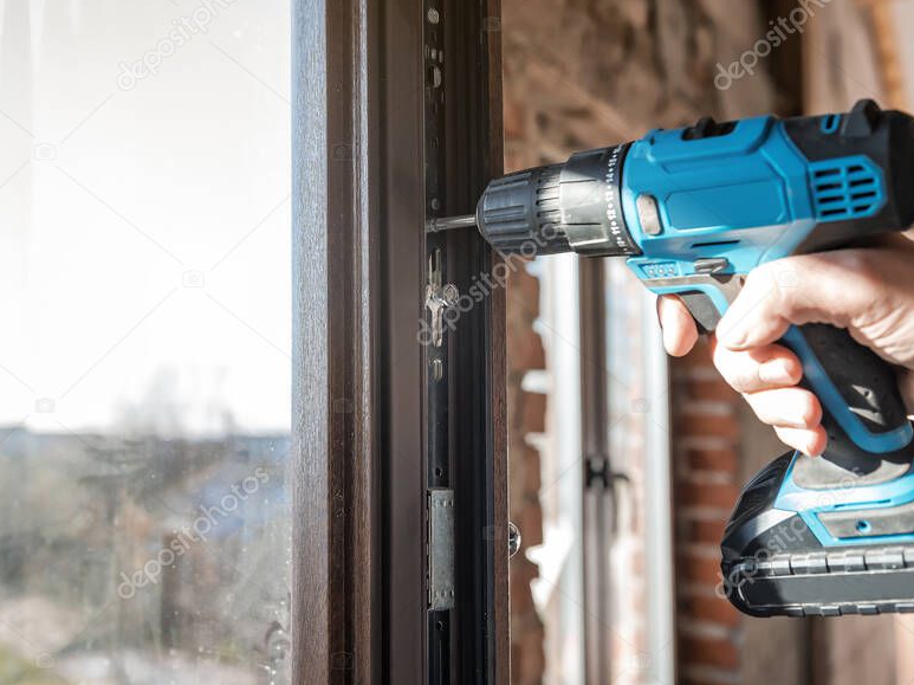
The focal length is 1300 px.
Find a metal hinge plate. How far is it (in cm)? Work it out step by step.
Location: (440, 549)
Opposite edges: (440, 489), (440, 609)
Size in pixels = 609 - 489 = 120 px
Physical size: about 4.7 cm
Depth = focal length * physical size / size in pixels = 1300 * 4.7 / 120 = 50.9 cm
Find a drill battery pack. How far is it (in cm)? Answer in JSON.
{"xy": [861, 540], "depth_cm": 54.4}
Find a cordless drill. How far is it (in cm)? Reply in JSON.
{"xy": [706, 254], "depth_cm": 52.2}
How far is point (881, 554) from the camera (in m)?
0.535
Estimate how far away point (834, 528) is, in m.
0.551
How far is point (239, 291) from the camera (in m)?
0.541
